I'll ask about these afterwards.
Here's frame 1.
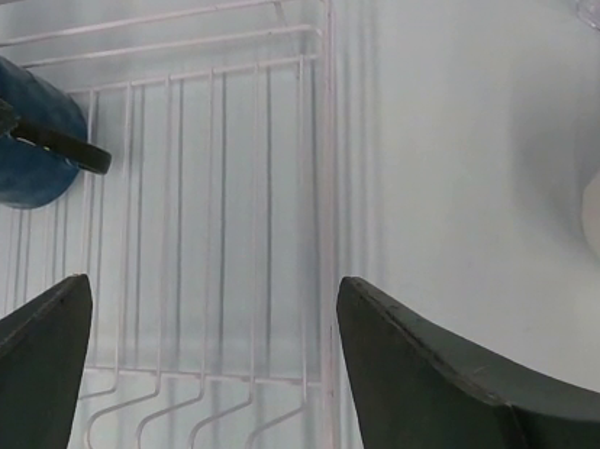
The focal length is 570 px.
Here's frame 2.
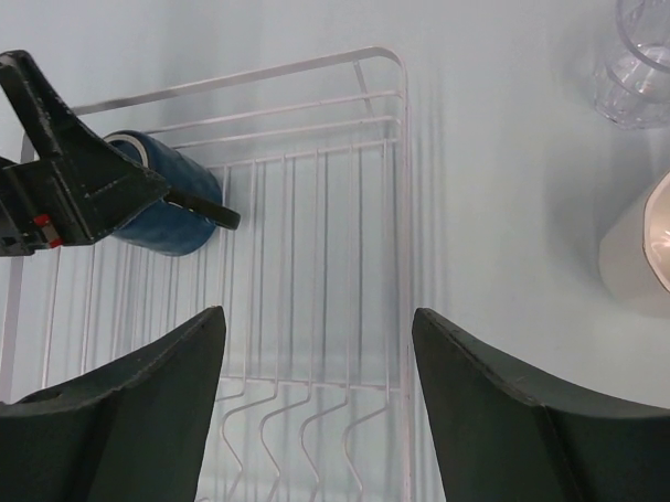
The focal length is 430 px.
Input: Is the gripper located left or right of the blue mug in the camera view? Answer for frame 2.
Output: right
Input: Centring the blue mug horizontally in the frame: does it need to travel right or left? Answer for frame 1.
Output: right
